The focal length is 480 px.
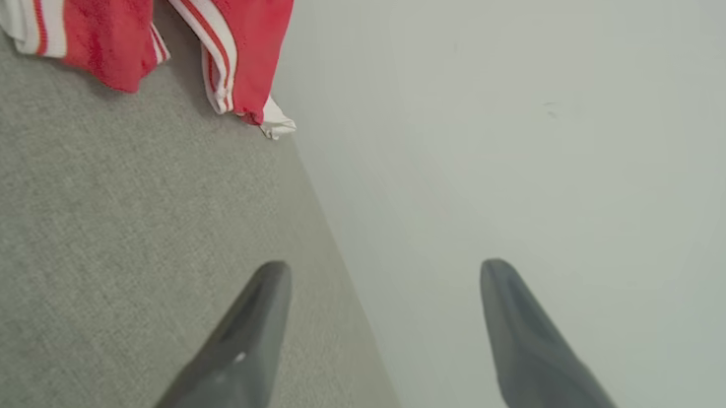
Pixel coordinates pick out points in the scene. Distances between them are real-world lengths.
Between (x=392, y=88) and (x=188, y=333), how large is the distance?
45.1 cm

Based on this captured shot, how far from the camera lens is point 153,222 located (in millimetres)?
221

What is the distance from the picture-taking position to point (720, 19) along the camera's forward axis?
0.52 metres

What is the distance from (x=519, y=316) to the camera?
0.277 ft

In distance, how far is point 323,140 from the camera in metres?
0.64

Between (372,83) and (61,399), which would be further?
(372,83)

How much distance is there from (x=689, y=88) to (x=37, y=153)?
0.63m

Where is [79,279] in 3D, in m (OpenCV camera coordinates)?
(-0.102, 0.027, 0.178)

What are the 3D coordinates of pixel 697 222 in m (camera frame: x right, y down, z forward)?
(0.437, 0.022, 0.591)

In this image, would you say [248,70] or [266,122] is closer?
[248,70]

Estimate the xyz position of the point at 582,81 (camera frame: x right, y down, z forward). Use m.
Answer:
(0.260, -0.146, 0.563)

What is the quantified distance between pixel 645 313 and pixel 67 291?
0.70 m

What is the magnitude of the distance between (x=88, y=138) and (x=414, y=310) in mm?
566

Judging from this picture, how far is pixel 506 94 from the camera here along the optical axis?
0.58 m

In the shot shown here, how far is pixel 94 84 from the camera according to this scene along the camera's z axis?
0.21 metres

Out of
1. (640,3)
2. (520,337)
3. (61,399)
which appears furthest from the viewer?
(640,3)

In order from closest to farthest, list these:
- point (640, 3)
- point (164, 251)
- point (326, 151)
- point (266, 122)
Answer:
point (164, 251)
point (266, 122)
point (640, 3)
point (326, 151)

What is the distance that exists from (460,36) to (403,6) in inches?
2.95

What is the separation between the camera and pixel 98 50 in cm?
20.0

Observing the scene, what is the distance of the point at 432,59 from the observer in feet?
1.93

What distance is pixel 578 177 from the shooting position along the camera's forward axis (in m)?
0.60

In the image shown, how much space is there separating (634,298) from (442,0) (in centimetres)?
47.1

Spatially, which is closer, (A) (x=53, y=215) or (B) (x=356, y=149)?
(A) (x=53, y=215)
